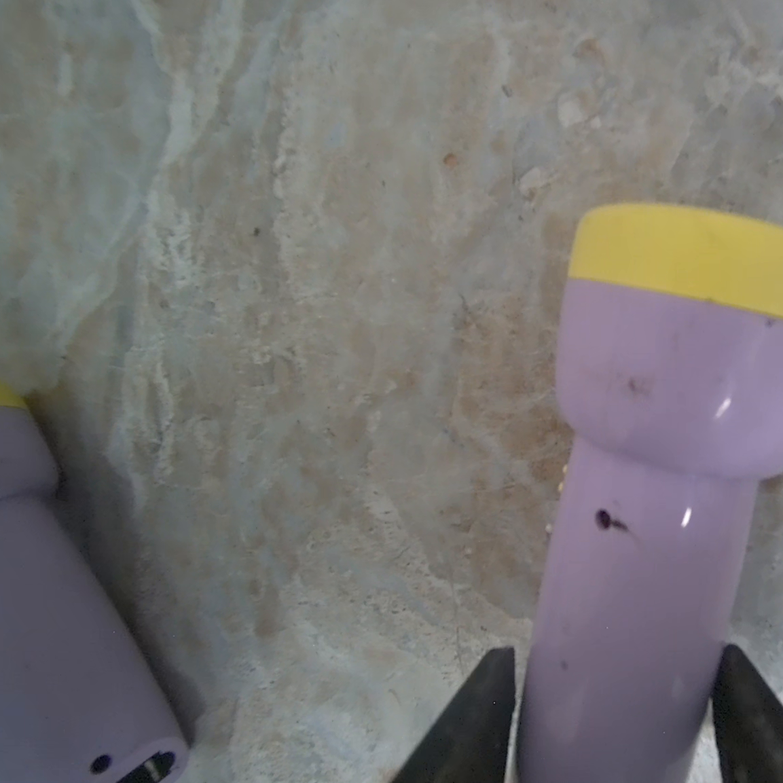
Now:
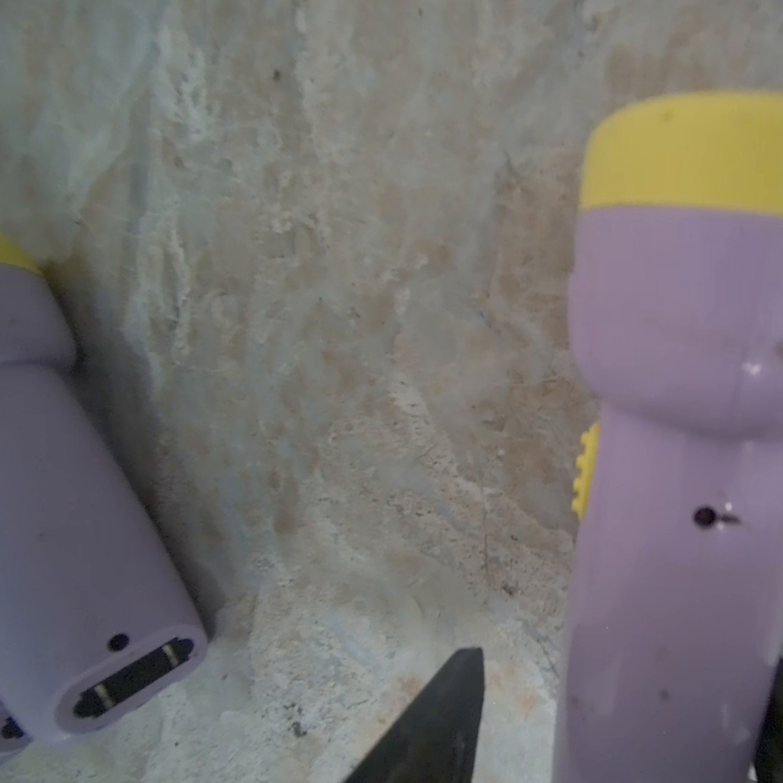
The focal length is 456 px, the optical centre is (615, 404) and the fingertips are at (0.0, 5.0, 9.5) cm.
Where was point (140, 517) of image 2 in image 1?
[121, 631]
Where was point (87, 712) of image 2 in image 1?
out of view
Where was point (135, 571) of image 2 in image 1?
[117, 688]
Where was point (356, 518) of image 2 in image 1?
[334, 619]
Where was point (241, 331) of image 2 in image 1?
[222, 452]
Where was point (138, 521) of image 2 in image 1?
[119, 635]
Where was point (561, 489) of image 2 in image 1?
[525, 582]
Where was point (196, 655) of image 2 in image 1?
[177, 767]
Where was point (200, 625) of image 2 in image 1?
[181, 735]
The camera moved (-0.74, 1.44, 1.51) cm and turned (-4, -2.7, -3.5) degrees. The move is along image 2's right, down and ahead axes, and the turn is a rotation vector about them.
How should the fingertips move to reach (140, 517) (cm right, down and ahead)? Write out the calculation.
Match in image 1: (121, 631)
Lens distortion: small, but non-square pixels can throw off triangulation
Depth ≈ 12.8 cm
Right of the camera ≈ -13.4 cm
Down from the camera ≈ 2.9 cm
From the fingertips = (right, down, depth) - fingertips = (-13.4, 2.9, 12.8) - (0.0, 5.0, 9.5) = (-13.4, -2.1, 3.3) cm
Between the fingers? no
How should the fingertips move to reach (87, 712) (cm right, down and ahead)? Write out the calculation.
Match in image 1: out of view, so can't triangulate
Depth ≈ 10.7 cm
Right of the camera ≈ -12.5 cm
Down from the camera ≈ 6.8 cm
From the fingertips = (right, down, depth) - fingertips = (-12.5, 6.8, 10.7) - (0.0, 5.0, 9.5) = (-12.5, 1.8, 1.2) cm
Between the fingers? no
